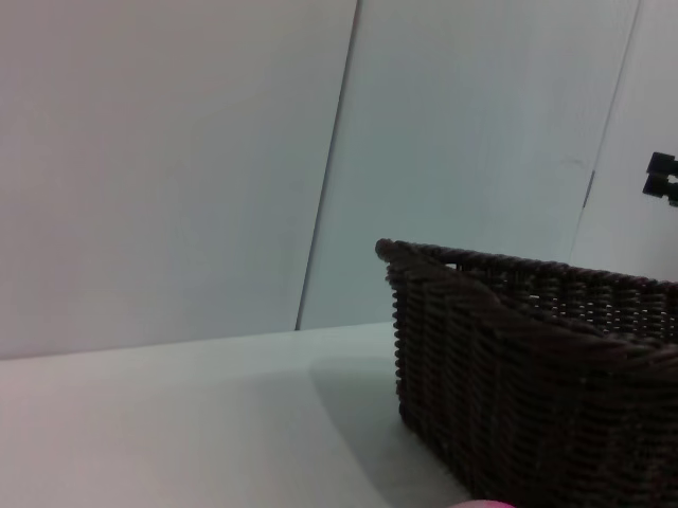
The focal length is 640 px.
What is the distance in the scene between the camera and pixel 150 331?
476 millimetres

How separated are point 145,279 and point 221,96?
140 millimetres

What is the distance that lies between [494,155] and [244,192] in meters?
0.29

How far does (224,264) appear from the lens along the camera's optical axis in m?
0.49

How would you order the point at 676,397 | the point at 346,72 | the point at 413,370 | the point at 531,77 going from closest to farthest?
the point at 676,397 → the point at 413,370 → the point at 346,72 → the point at 531,77

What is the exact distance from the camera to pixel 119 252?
44.0 centimetres

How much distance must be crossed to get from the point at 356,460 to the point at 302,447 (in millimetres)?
34

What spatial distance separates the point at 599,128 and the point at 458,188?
224 millimetres

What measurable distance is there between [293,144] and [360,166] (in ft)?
0.24

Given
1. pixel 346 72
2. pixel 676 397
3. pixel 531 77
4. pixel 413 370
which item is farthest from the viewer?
pixel 531 77

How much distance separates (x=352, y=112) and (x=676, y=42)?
493 mm

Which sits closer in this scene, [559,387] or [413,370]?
[559,387]

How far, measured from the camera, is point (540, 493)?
0.33 metres

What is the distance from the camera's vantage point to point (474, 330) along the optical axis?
34.1 cm

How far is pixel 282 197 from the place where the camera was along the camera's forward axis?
0.51 meters

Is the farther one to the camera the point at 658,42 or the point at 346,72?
the point at 658,42

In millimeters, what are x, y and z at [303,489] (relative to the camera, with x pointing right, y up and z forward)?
(-16, -128, 357)

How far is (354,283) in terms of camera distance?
589 mm

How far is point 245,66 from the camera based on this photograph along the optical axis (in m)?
0.46

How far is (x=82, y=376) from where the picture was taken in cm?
42.4

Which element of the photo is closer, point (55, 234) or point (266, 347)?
point (55, 234)

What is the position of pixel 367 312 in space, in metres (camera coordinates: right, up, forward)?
(0.033, -0.053, 0.612)

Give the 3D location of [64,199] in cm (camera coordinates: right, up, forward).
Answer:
(-16.7, 3.6, 40.7)
